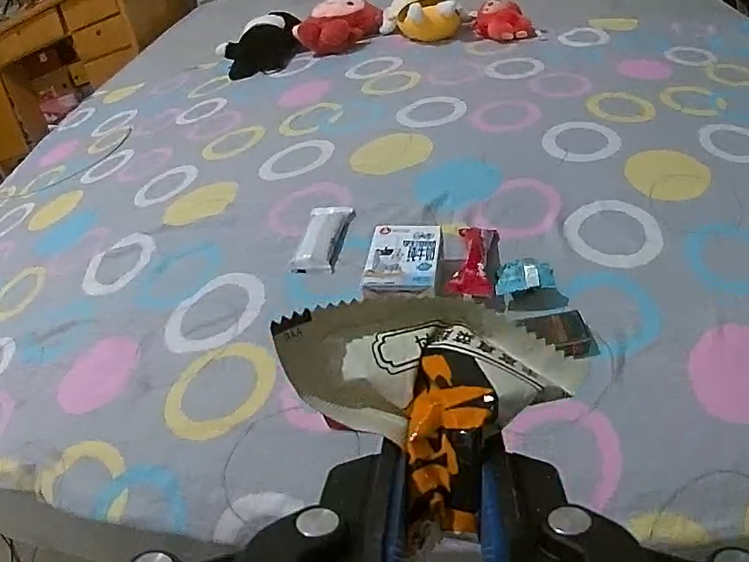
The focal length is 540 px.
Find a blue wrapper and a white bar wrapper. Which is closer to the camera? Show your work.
Blue wrapper: at (525, 279), depth ≈ 45.9 cm
White bar wrapper: at (322, 240), depth ≈ 55.2 cm
Depths: 45.9 < 55.2
Closer: blue wrapper
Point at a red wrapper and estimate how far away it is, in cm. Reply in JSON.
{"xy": [472, 262], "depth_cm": 47.5}
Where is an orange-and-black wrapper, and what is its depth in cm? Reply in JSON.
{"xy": [449, 428], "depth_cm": 10.5}
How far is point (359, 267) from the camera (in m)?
0.535
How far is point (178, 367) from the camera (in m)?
0.461
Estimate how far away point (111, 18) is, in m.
1.497
